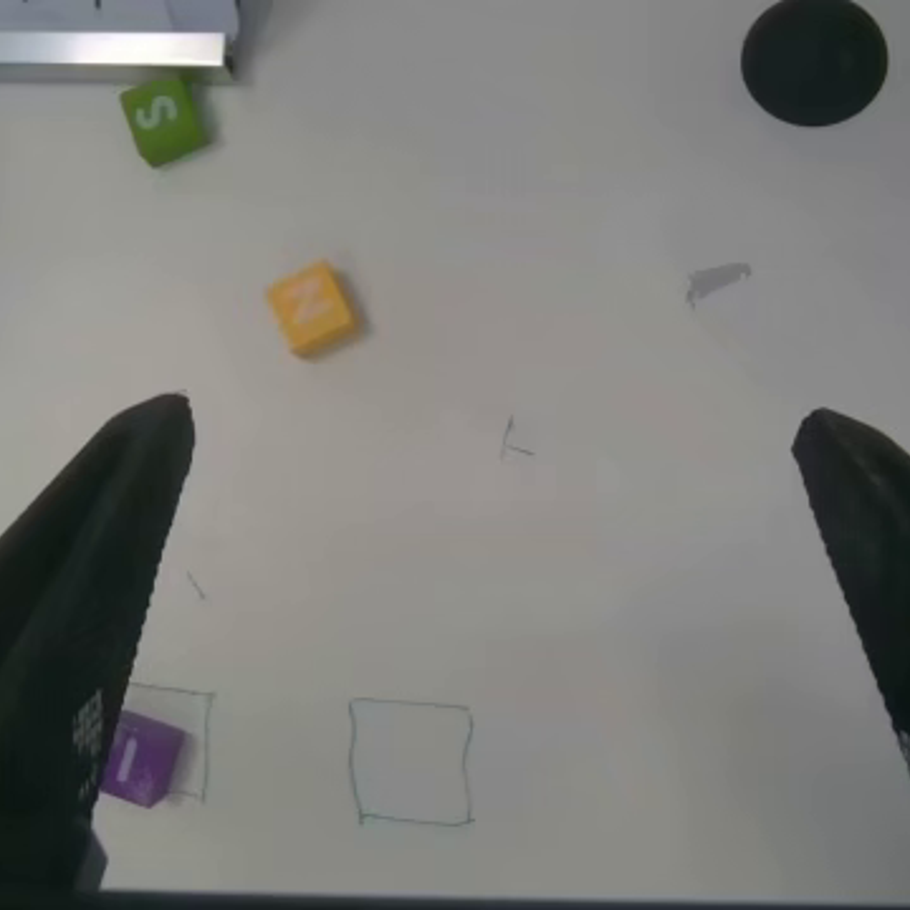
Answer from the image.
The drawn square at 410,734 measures 1.9 inches across.
